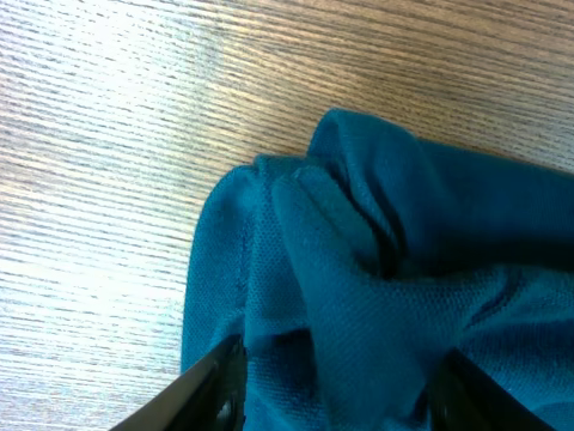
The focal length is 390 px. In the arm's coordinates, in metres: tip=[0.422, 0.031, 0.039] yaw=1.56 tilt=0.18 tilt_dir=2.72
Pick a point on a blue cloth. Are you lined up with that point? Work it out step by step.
Blue cloth: pixel (392, 249)
Spot straight below the gripper: (326, 268)
Offset right in the image ~ 0.020 m
Offset up in the image ~ 0.015 m
Image right, in the arm's axes = (cos(yaw), sin(yaw)) = (cos(1.56), sin(1.56)) = (0.011, 1.000)
Image up, in the arm's axes = (-sin(yaw), cos(yaw)) = (-1.000, 0.011)
Move = offset right * image right + offset up * image up = 0.020 * (0.011, 1.000) + 0.015 * (-1.000, 0.011) = (-0.015, 0.020) m
Target = tip + move = (0.422, 0.031) + (-0.015, 0.020) = (0.407, 0.051) m
Length of the move = sqrt((-0.015)**2 + 0.020**2) = 0.025 m
Lined up (within 0.02 m)? 0.025 >= 0.02, so no
